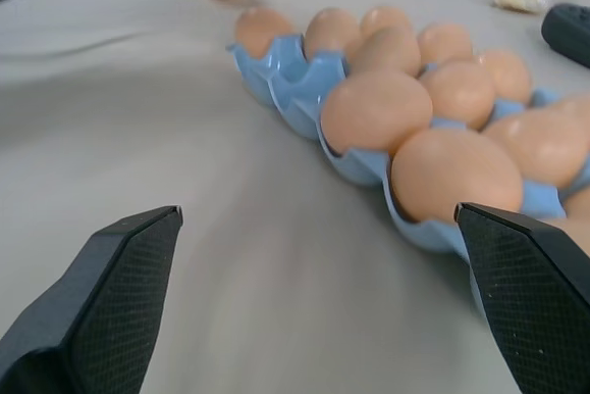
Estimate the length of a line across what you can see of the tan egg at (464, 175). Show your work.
True span ≈ 4.7 cm
Edge pixels: (391, 175), (520, 175)
Span in the image = 520 − 391 = 129 px
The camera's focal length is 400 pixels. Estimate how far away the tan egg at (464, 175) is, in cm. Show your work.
Distance from the camera = focal length × true span ÷ span in the image = 400 × 4.7 ÷ 129 = 14.6 cm
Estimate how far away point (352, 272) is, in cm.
16.1
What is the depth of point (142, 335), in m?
0.077
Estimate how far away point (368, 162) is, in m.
0.170
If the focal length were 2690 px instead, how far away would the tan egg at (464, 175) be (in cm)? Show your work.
Distance from the camera = focal length × true span ÷ span in the image = 2690 × 4.7 ÷ 129 = 98.0 cm
